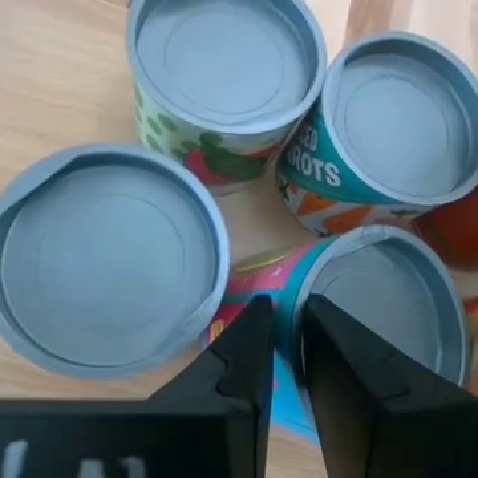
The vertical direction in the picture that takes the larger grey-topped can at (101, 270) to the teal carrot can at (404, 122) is up.
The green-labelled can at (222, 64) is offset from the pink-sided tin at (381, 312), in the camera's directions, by 0.047 m left, 0.077 m up and 0.014 m forward.
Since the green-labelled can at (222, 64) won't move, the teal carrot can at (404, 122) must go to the left in the image to meet it.
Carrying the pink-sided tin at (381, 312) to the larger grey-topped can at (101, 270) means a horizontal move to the left in the frame.
